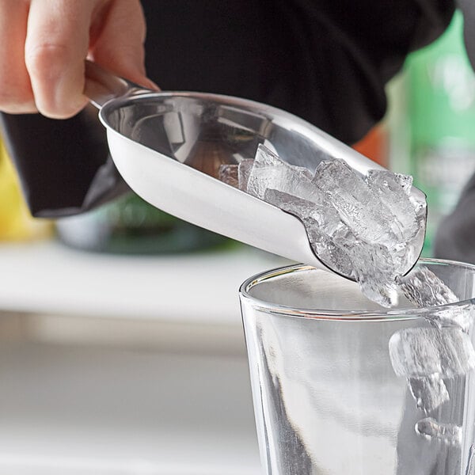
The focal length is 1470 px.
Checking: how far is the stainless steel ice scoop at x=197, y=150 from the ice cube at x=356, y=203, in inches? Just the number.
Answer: 3.5
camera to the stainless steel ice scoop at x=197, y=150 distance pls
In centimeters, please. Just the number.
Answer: 53.5
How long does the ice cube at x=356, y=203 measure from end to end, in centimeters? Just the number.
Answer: 3.5
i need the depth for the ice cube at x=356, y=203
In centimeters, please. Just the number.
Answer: 46.6
